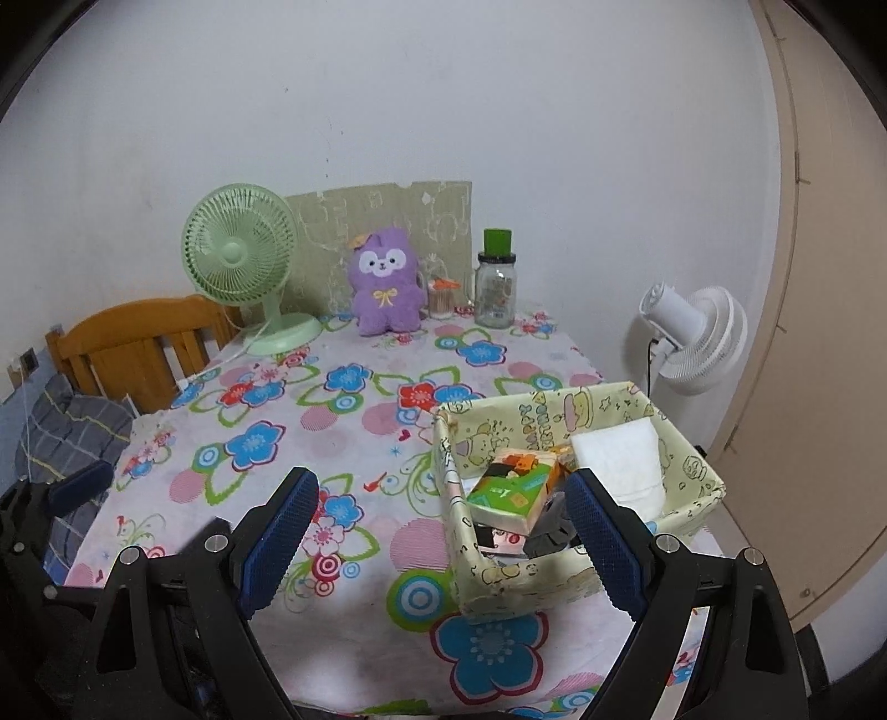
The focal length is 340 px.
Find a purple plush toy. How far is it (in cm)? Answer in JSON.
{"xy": [389, 298], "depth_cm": 62.0}
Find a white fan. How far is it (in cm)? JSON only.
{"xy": [703, 331], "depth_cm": 61.4}
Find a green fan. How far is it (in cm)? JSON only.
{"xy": [238, 236], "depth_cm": 44.1}
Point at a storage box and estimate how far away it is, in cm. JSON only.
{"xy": [540, 421], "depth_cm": 29.9}
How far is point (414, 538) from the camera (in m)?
0.279
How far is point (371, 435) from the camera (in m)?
0.400
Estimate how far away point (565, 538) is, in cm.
22.3
